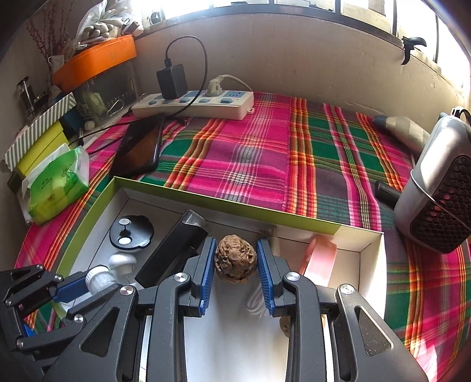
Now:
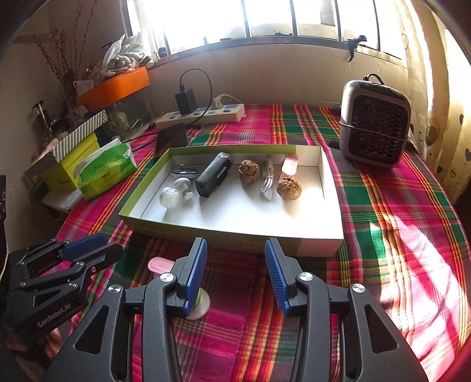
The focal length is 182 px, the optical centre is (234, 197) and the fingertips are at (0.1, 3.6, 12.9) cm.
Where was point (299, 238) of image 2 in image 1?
out of view
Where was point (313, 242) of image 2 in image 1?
out of view
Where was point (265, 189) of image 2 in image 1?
[257, 308]
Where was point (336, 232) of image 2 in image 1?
out of view
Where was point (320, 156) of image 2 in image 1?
[375, 244]
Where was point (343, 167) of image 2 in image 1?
[393, 252]
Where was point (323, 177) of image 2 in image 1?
[367, 278]
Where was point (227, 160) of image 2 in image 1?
[199, 229]
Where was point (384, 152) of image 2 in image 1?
[449, 241]
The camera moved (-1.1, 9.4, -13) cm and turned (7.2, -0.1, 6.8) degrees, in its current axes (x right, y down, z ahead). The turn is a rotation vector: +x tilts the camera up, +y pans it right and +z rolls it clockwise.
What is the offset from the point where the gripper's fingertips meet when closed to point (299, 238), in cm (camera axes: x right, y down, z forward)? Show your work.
Same point in image 1: out of view, so can't triangulate
Depth by eye ≈ 13.7 cm
Right of the camera ≈ 5.3 cm
Down from the camera ≈ 3.3 cm
From the fingertips = (right, down, depth) - fingertips = (5.3, 3.3, 13.7) - (0.1, 3.6, 12.9) = (5.2, -0.3, 0.8) cm
Between the fingers? no
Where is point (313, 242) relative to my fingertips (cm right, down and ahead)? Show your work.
Same point in image 1: out of view, so can't triangulate
Depth by eye ≈ 13.7 cm
Right of the camera ≈ 6.6 cm
Down from the camera ≈ 3.7 cm
From the fingertips = (right, down, depth) - fingertips = (6.6, 3.7, 13.7) - (0.1, 3.6, 12.9) = (6.5, 0.1, 0.8) cm
Between the fingers? no
